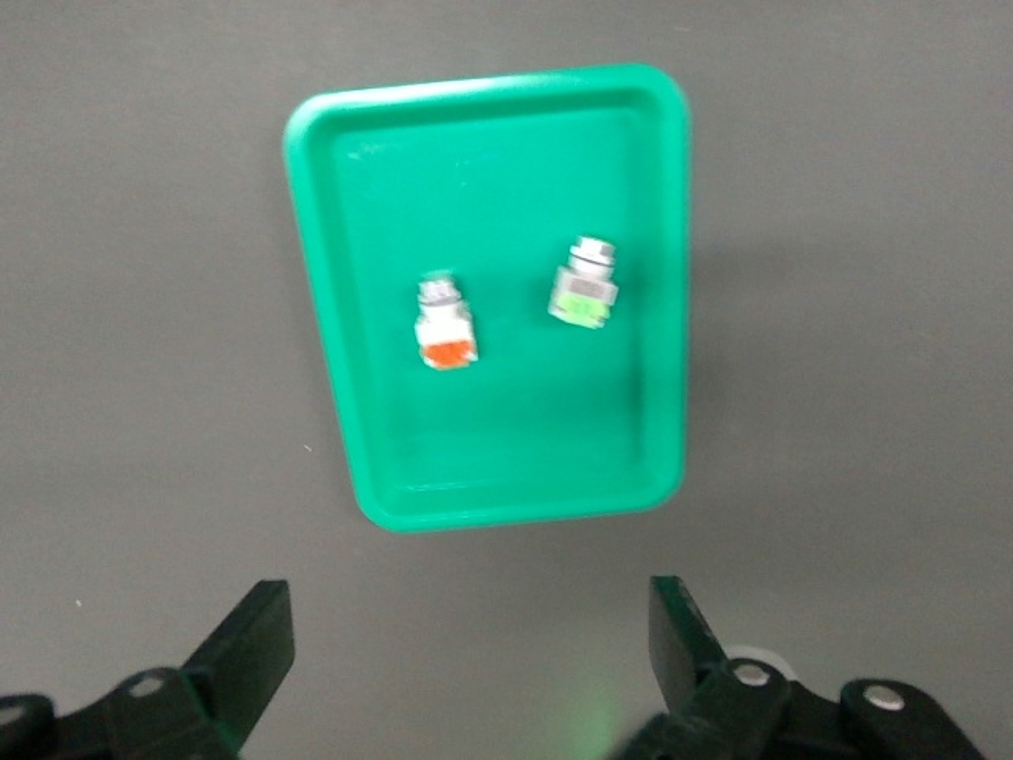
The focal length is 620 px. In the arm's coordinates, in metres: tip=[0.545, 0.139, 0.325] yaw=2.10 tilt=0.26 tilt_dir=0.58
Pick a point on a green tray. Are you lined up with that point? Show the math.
Green tray: at (469, 178)
Spot straight below the gripper: (490, 324)
Error right in the image ≈ -0.011 m
Error up in the image ≈ 0.107 m
Image right, in the arm's axes = (cos(yaw), sin(yaw)) = (cos(2.10), sin(2.10)) = (-0.505, 0.863)
Image up, in the arm's axes = (-sin(yaw), cos(yaw)) = (-0.863, -0.505)
Move = error right × image right + error up × image up = -0.011 × (-0.505, 0.863) + 0.107 × (-0.863, -0.505) = (-0.087, -0.064) m
Goal = tip + move = (0.545, 0.139) + (-0.087, -0.064) = (0.458, 0.075) m
Length of the move = √((-0.087)² + (-0.064)²) = 0.108 m
Lined up (within 0.02 m)? 0.108 ≥ 0.02, so no
